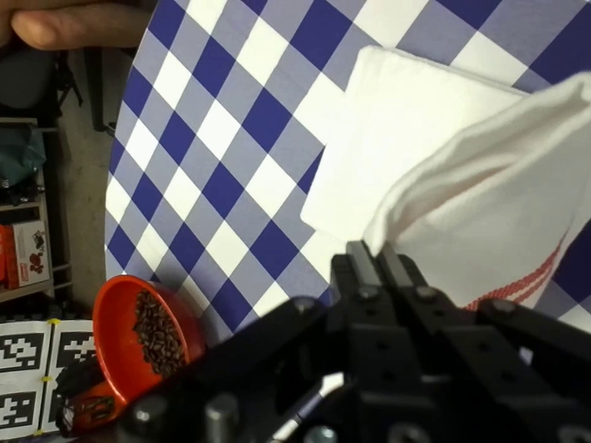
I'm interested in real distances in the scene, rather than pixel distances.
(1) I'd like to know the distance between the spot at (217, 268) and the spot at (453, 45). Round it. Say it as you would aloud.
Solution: thirty-one centimetres
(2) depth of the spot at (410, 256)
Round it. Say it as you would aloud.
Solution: sixteen centimetres
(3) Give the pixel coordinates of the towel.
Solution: (494, 227)
